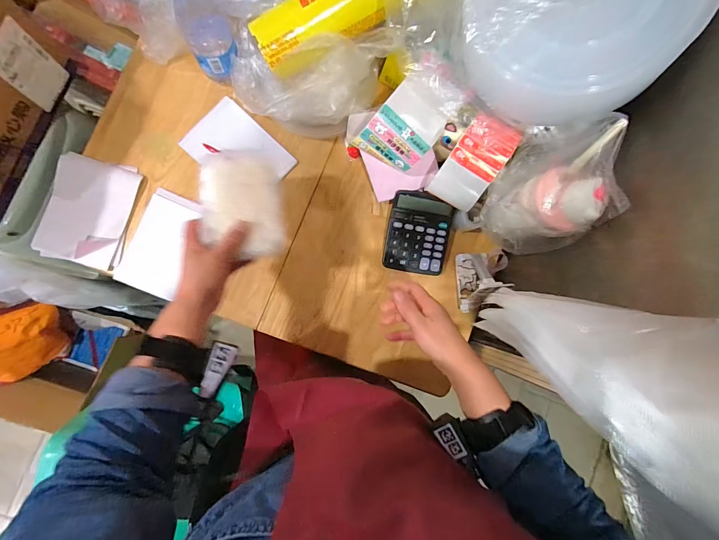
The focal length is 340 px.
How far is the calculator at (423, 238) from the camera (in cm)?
64.5
